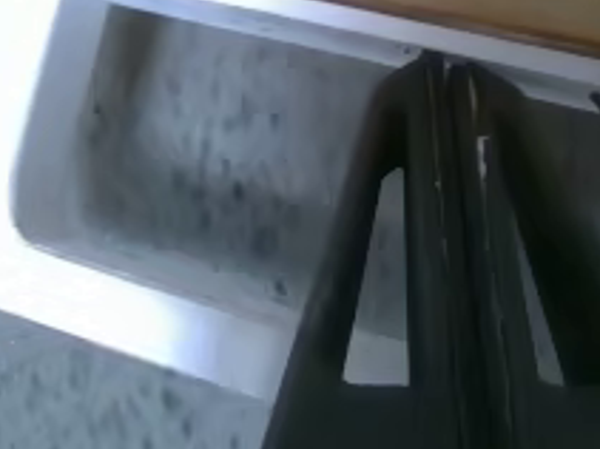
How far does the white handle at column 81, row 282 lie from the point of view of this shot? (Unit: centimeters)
15.1 centimetres

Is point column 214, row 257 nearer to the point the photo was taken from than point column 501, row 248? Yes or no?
no

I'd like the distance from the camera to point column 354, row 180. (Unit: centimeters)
11.0 centimetres

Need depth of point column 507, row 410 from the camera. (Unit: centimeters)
7.8 centimetres

